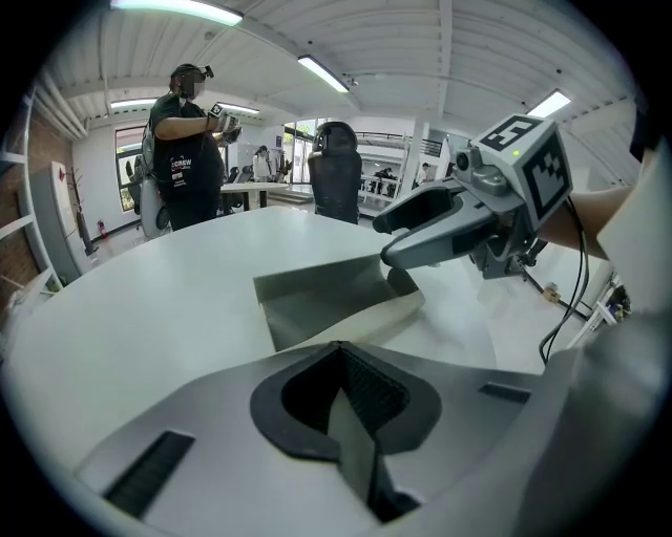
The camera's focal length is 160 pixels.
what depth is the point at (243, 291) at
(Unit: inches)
6.6 in or so.
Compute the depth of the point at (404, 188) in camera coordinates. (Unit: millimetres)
Around 3371 mm.
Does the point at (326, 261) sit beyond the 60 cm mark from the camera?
no
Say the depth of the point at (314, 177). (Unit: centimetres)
Around 92.6 cm.
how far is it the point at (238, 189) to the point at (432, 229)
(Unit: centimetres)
Estimated: 159.5 cm.
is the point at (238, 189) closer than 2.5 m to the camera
yes
